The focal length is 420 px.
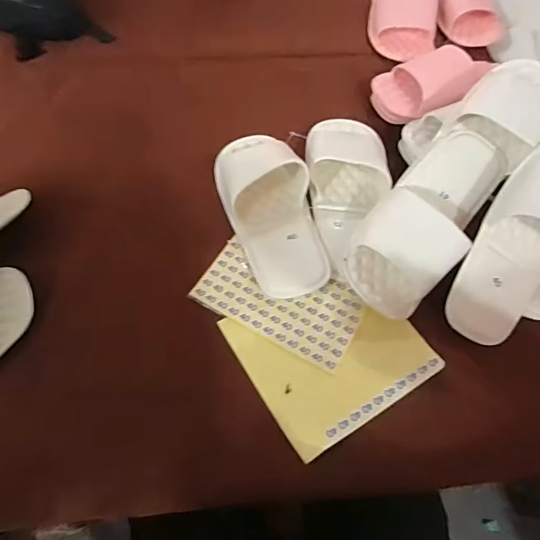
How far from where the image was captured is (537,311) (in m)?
0.433

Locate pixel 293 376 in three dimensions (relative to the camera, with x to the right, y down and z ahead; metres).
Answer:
(0.022, 0.102, 0.402)

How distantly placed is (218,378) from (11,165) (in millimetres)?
385

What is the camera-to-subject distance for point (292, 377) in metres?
0.402

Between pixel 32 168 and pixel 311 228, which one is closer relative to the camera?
pixel 311 228

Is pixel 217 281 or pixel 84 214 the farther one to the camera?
pixel 84 214

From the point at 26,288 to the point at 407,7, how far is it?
0.690 metres

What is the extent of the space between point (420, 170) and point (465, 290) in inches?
5.85

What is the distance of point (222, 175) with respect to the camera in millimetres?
504

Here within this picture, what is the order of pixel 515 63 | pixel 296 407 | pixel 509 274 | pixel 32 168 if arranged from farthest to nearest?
pixel 32 168, pixel 515 63, pixel 509 274, pixel 296 407

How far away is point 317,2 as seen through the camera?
830 mm

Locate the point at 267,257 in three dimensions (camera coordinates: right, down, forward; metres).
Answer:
(-0.003, -0.014, 0.455)

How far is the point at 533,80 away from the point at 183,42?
0.512 meters

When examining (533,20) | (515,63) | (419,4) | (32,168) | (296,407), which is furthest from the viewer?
(533,20)

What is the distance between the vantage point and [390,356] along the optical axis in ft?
1.360

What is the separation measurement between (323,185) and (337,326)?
7.04 inches

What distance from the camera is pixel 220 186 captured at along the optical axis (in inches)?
19.85

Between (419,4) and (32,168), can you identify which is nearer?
(32,168)

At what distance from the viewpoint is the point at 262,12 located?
0.798 m

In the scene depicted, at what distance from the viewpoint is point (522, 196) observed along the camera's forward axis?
1.363 ft

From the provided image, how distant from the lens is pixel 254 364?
0.405 metres

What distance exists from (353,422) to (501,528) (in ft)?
3.095

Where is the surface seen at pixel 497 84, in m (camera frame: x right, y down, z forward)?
(0.259, -0.211, 0.477)
